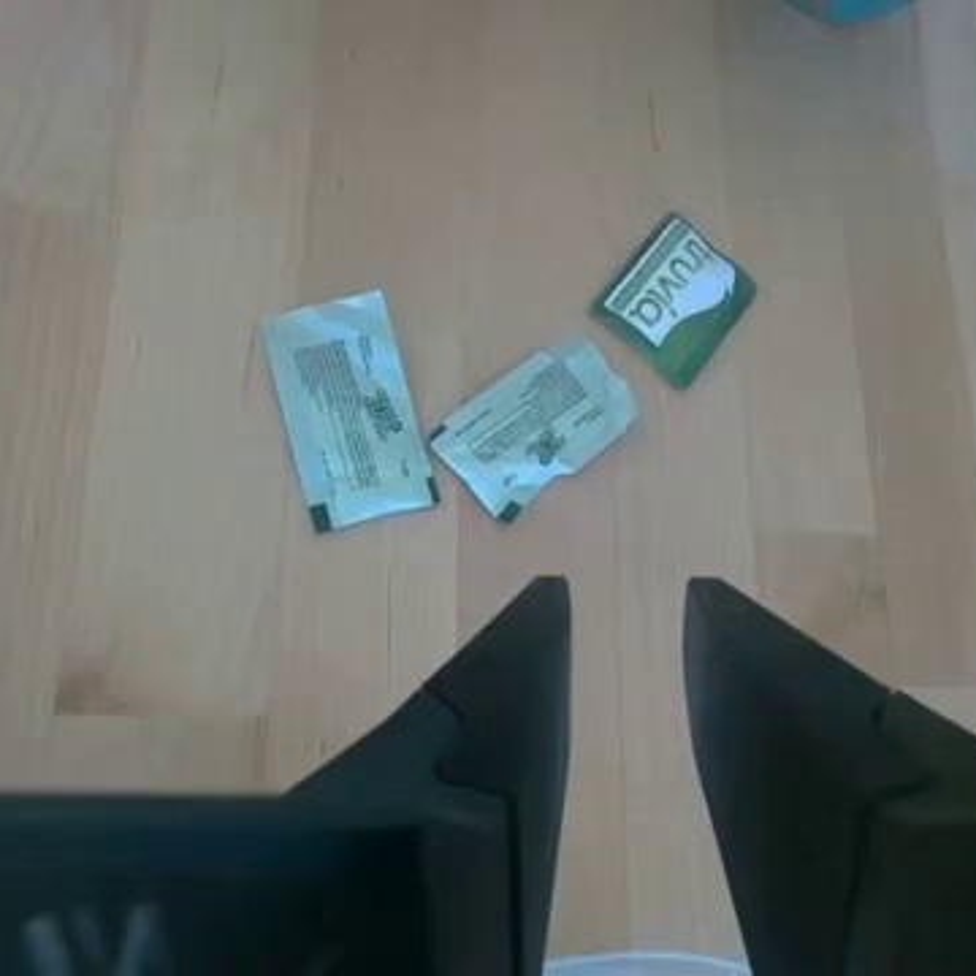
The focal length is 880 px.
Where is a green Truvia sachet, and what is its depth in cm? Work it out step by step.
Location: (676, 299)
Edges: (629, 260), (723, 338)
Size in the image = √((723 − 629)² + (338 − 260)²) = 122 px
True size ≈ 3.9 cm
Depth = focal length × true size / size in the image = 880 × 3.9 / 122 = 28.1 cm
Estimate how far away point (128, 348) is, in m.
0.23
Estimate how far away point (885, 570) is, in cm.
28.4
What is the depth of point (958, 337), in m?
0.32
